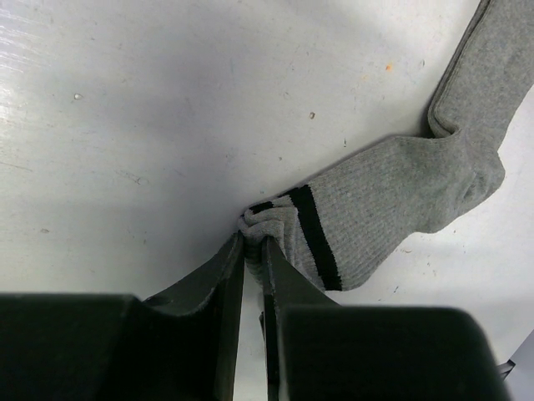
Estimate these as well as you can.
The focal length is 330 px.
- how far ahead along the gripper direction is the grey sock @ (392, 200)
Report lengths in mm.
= 36
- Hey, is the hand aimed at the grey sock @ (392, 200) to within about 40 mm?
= nope
